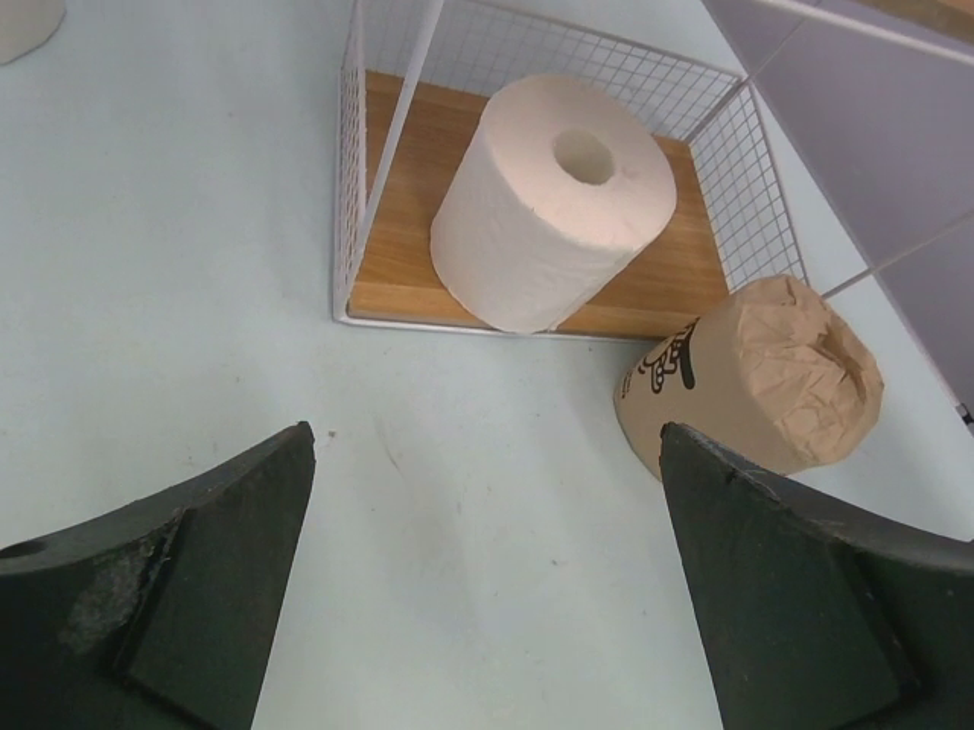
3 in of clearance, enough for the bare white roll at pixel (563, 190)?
No.
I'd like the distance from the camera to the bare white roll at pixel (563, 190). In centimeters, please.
Looks like 29.3 cm.
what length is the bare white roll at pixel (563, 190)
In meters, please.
Roughly 0.143 m at its longest.
